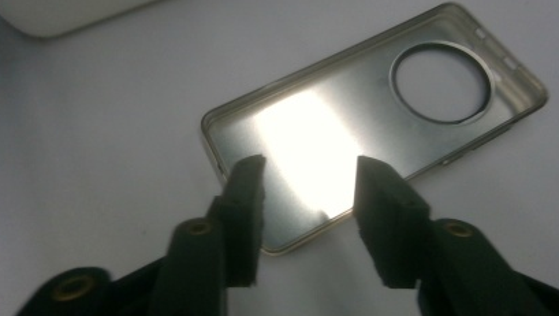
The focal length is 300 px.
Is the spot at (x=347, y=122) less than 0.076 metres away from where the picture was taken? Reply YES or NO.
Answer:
NO
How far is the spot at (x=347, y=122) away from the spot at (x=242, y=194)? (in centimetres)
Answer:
My estimate is 9.3 centimetres.
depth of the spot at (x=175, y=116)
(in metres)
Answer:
Roughly 0.158 metres.
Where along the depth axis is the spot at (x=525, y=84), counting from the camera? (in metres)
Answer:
I'd estimate 0.160 metres.
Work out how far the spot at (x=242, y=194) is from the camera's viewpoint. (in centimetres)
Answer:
Roughly 7.9 centimetres from the viewpoint.
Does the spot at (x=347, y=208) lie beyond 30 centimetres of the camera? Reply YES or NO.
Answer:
NO
